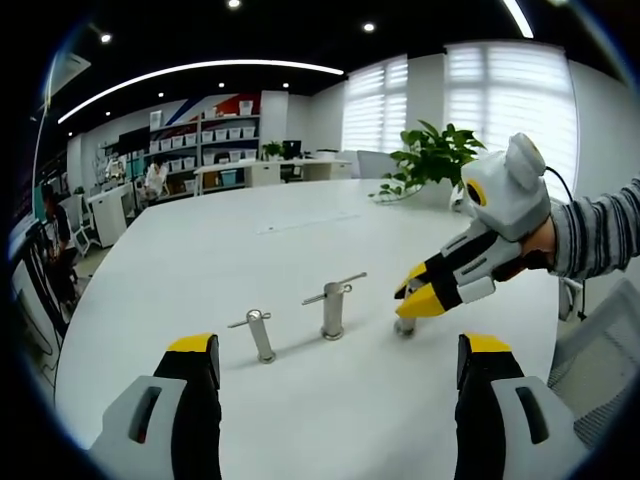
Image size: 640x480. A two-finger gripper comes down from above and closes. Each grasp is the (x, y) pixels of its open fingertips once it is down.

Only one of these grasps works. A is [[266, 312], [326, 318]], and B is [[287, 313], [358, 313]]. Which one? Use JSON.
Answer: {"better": "B", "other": "finger_hits_object"}

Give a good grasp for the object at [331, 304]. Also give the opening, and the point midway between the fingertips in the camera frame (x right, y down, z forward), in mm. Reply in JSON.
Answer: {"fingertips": [[292, 311], [354, 315]], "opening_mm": 62, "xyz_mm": [-11, 70, 206]}

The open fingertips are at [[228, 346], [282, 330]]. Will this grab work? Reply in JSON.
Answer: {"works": true}

